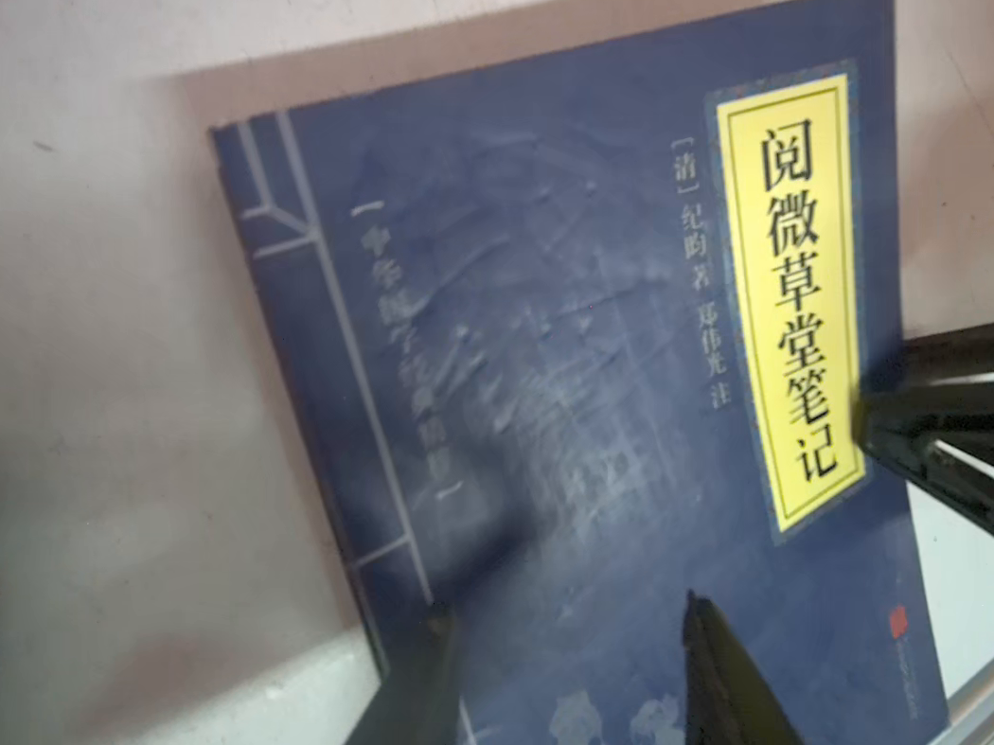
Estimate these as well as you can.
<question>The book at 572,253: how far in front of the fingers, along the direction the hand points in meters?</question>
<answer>Roughly 0.044 m.</answer>
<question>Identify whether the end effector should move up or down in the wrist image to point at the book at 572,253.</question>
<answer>Up.</answer>
